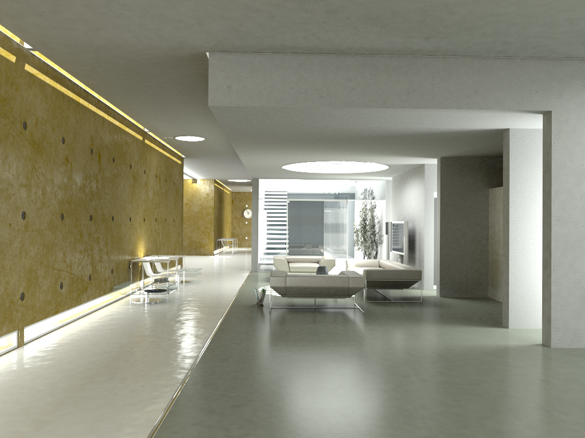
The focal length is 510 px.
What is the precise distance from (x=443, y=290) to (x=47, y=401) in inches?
298

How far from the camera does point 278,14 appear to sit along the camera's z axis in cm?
464

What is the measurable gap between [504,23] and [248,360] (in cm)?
411

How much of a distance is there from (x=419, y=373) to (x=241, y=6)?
3.70 meters

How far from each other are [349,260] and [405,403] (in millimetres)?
7709

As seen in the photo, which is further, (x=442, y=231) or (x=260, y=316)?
(x=442, y=231)

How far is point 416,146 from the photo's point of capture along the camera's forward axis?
8.51 metres

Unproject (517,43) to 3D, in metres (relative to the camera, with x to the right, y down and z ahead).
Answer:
(2.36, -1.85, 5.32)

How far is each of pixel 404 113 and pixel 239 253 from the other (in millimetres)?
18289

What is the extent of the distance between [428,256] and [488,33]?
641 centimetres

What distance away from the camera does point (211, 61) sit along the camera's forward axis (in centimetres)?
568

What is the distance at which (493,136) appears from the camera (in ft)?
24.5

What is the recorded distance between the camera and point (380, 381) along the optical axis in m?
4.45

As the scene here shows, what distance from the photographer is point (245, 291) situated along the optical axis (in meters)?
10.4

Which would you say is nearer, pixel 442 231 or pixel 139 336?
pixel 139 336

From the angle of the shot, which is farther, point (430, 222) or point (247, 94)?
point (430, 222)

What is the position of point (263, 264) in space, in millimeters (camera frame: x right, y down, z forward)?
(-853, 1316, 14682)

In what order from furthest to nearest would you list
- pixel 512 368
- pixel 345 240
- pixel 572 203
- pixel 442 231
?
pixel 345 240, pixel 442 231, pixel 572 203, pixel 512 368

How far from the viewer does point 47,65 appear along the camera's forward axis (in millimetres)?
6161

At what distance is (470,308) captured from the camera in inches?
331

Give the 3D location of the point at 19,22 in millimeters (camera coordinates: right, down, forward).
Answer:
(-2631, -1894, 4876)

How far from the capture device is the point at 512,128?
268 inches

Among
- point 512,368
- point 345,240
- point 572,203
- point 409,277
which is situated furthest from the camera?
point 345,240
